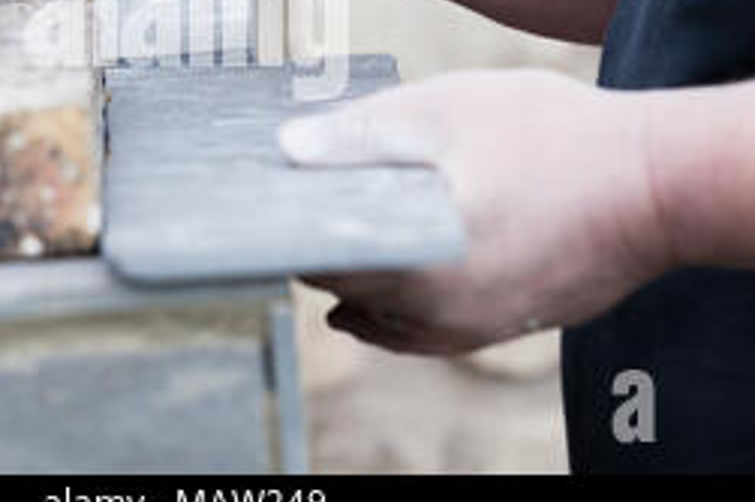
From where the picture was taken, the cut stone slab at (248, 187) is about 76.9 centimeters away.
